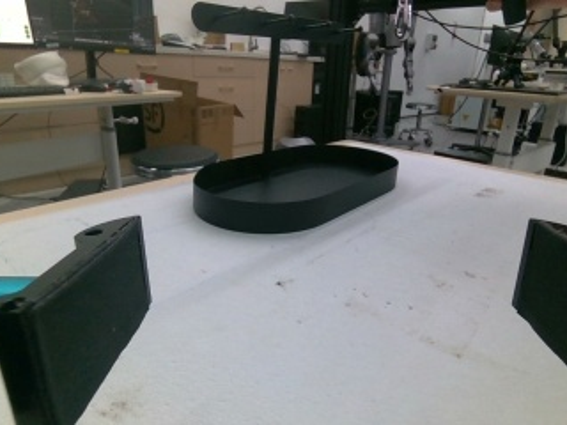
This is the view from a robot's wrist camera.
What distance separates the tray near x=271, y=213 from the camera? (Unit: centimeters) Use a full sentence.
Looking through the camera, the tray near x=271, y=213 is about 34.2cm away.

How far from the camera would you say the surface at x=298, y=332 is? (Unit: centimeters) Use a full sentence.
The z-distance from the camera to the surface at x=298, y=332 is 22.5cm.

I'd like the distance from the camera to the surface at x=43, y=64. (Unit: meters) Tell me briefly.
The camera is separated from the surface at x=43, y=64 by 1.558m.

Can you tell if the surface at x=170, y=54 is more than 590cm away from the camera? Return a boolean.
False

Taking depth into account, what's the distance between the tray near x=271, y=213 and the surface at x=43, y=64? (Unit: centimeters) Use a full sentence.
The distance from the tray near x=271, y=213 to the surface at x=43, y=64 is 165.7cm.

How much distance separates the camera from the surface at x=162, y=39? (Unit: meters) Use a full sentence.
The range from the camera to the surface at x=162, y=39 is 2.553m.

